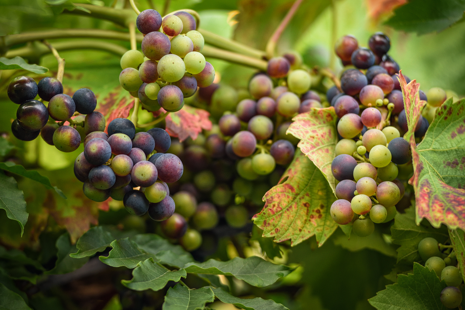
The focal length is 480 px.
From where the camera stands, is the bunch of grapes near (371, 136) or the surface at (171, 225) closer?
the bunch of grapes near (371, 136)
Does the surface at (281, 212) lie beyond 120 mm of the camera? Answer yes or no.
yes
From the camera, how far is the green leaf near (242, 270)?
285 mm
